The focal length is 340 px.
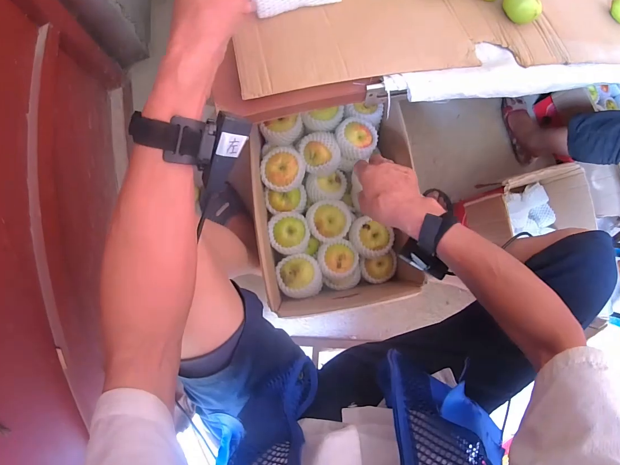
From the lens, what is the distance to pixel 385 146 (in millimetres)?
676

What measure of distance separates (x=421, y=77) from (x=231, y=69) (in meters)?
0.25

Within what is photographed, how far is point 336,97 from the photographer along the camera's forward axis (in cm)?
42.7

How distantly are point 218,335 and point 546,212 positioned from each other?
2.709 feet

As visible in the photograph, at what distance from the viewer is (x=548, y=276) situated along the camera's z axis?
1.155ft

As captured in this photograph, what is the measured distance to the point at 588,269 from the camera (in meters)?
0.32

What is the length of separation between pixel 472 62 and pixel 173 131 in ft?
1.42

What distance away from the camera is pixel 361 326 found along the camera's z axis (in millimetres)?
808

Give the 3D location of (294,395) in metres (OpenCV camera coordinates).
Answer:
(-0.021, 0.207, 0.401)

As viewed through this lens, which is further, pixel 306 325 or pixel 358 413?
pixel 306 325

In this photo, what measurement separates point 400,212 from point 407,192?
47 millimetres

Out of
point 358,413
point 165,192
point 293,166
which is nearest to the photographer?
point 165,192

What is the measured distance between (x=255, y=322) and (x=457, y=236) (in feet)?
0.88

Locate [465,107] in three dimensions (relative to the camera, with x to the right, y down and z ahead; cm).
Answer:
(42.0, -33.5, 81.6)

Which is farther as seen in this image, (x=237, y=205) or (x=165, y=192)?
(x=237, y=205)

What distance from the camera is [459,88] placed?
411mm

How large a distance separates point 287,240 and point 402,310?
370 millimetres

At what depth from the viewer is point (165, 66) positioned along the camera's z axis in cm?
21.2

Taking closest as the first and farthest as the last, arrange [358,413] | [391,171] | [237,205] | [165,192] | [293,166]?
[165,192]
[358,413]
[391,171]
[293,166]
[237,205]

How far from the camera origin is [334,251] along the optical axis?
65.8 centimetres

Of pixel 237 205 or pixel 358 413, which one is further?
pixel 237 205

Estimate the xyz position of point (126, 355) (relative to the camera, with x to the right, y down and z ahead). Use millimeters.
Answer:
(-152, 102, 242)

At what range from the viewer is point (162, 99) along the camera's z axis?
0.709 ft
